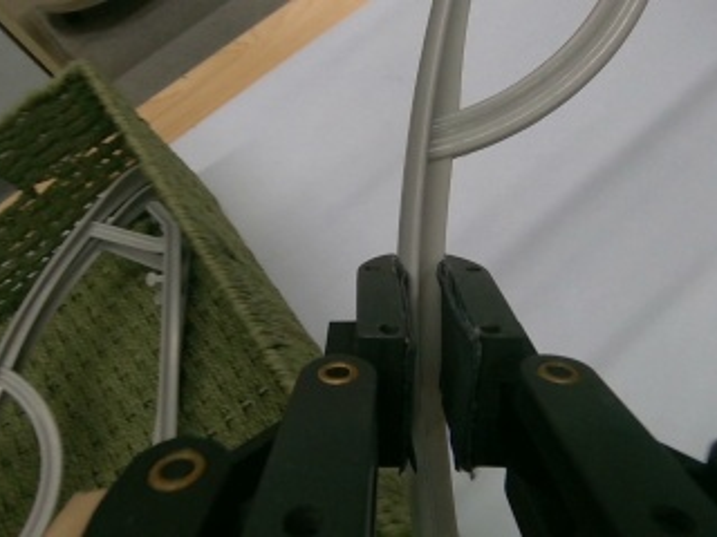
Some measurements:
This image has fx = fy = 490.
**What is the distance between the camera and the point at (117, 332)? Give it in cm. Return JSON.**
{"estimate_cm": 33.4}

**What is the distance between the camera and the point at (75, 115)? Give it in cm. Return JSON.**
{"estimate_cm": 30.6}

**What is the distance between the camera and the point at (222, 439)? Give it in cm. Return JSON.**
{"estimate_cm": 28.4}

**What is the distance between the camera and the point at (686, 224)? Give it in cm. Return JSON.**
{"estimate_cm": 27.9}

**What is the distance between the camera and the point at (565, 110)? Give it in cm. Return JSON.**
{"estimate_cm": 33.4}

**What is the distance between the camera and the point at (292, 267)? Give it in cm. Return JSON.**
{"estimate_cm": 33.0}

